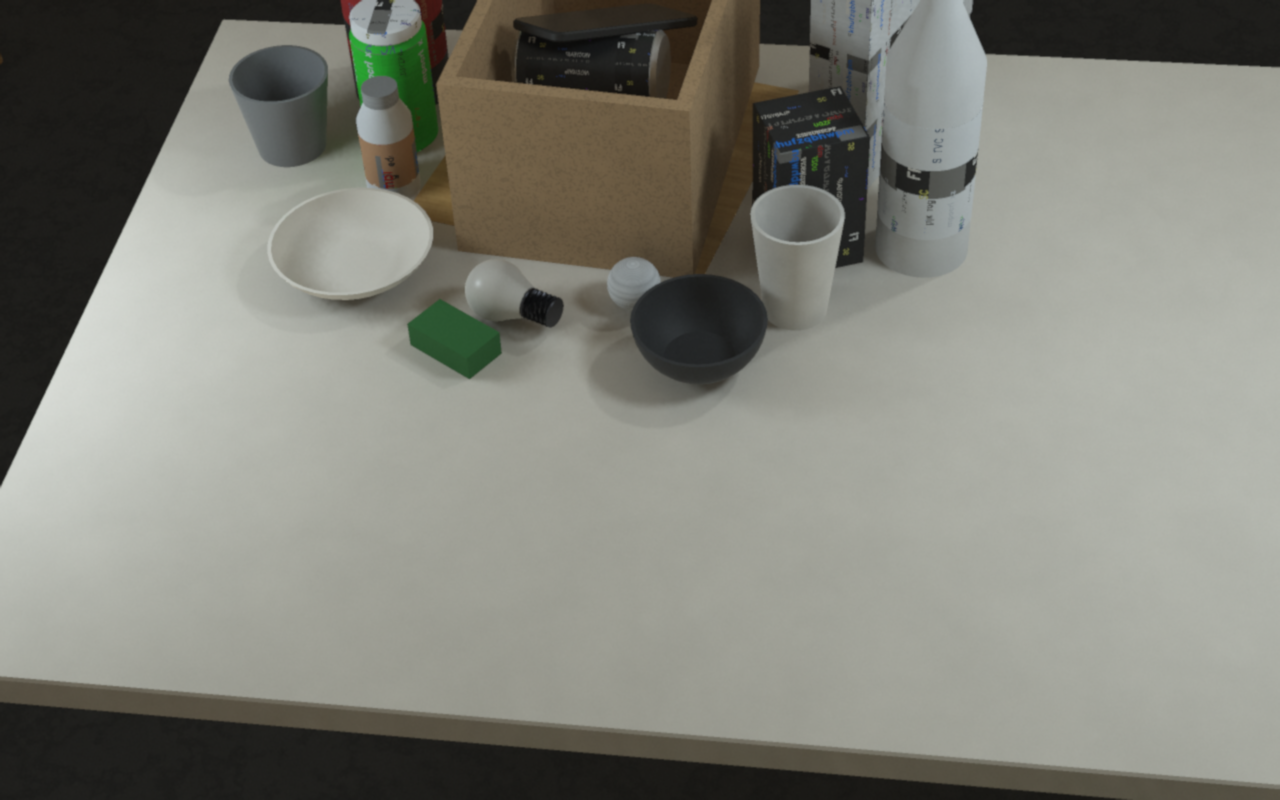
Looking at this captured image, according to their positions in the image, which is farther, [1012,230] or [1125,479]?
[1012,230]

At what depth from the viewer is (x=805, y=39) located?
3.08 m

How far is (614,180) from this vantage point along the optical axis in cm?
160.2

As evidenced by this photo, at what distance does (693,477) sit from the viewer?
1503mm

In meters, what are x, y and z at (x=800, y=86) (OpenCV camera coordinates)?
(0.145, -0.284, 1.841)

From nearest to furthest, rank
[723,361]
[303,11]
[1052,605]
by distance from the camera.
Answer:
[1052,605]
[723,361]
[303,11]

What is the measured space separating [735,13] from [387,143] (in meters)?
0.31

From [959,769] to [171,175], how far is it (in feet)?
2.90

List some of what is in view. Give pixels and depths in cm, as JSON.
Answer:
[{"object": "bottle", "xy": [387, 138], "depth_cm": 169.5}, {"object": "ball", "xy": [631, 281], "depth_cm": 160.4}]

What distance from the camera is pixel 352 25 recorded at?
5.601 ft

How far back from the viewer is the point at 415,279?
1.67 meters

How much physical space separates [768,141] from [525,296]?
225mm

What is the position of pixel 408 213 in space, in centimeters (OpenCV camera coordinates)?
(-19.3, -15.6, 169.8)

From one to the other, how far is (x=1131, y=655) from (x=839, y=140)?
459mm

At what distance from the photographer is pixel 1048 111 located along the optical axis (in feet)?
5.91

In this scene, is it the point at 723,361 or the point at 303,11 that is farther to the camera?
the point at 303,11

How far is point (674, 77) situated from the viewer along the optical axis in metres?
1.85

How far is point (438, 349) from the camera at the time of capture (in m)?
1.59
